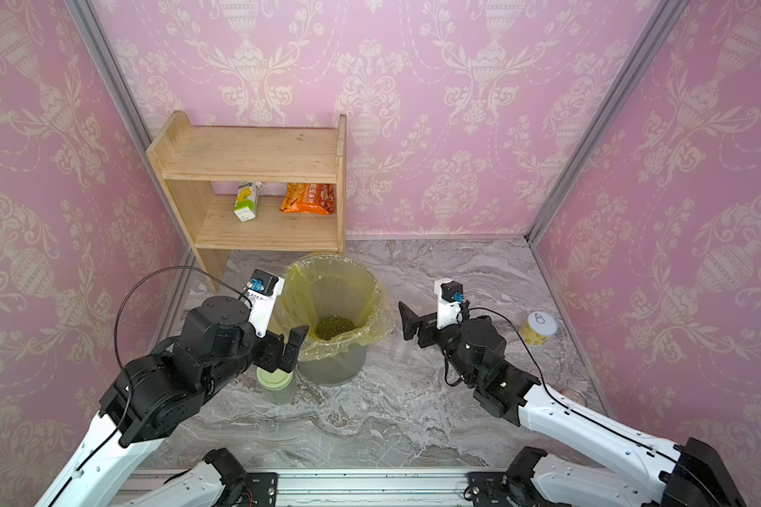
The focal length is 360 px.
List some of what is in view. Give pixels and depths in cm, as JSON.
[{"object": "wooden two-tier shelf", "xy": [207, 221], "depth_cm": 97.9}, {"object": "green white carton box", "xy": [245, 208], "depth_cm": 94.2}]
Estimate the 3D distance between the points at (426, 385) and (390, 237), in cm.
54.0
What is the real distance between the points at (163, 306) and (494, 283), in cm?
102.9
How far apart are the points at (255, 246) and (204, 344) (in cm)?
54.5
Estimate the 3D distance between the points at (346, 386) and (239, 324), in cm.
55.3
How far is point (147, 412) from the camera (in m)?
0.369
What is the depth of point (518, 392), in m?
0.568
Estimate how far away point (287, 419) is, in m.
0.852
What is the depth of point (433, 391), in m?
0.893
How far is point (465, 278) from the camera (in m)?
1.125
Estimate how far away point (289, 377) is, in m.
0.778
